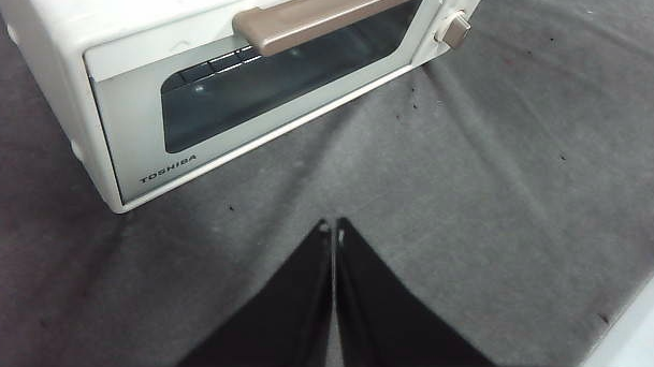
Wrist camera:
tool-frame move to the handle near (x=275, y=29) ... left: 3.3 centimeters; up: 2.3 centimeters; forward: 15.7 centimeters
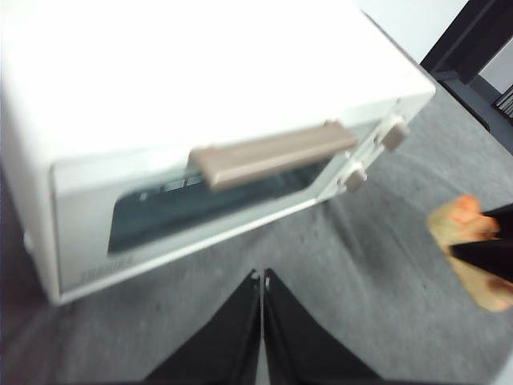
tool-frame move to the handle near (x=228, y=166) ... left: 2.2 centimeters; up: 0.8 centimeters; forward: 11.1 centimeters
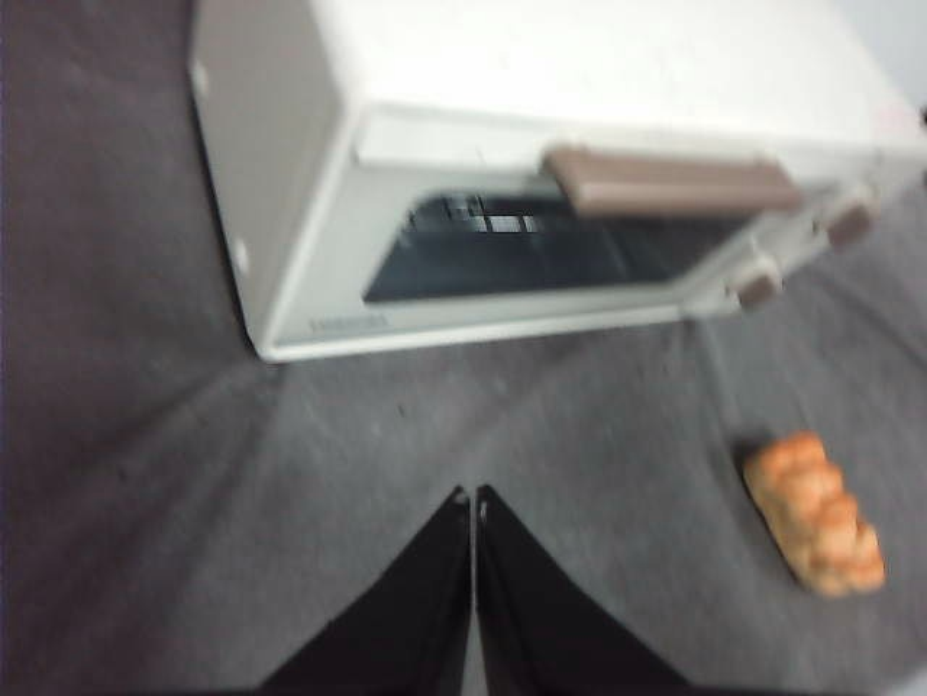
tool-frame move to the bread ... right: 21.9 centimeters; down: 18.6 centimeters; forward: 24.1 centimeters
